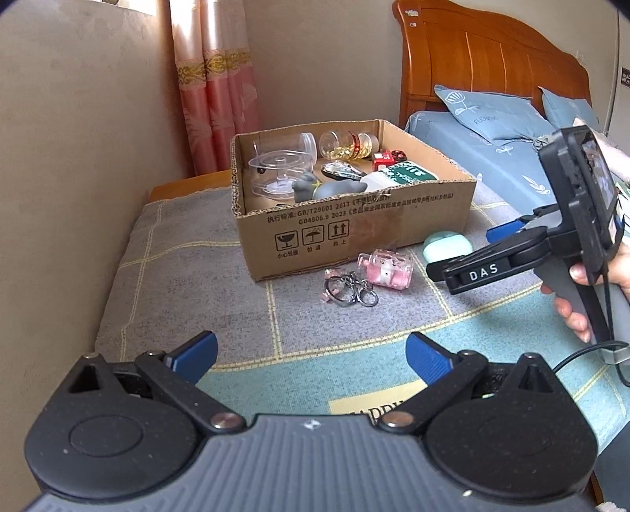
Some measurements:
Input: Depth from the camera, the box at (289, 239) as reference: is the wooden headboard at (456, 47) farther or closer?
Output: farther
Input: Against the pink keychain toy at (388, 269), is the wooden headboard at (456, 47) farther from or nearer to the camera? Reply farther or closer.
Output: farther
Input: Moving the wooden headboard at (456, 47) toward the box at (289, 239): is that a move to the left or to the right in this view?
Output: left
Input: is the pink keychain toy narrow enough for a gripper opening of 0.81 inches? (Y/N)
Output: N
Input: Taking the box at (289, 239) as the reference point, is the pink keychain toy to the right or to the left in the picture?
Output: right
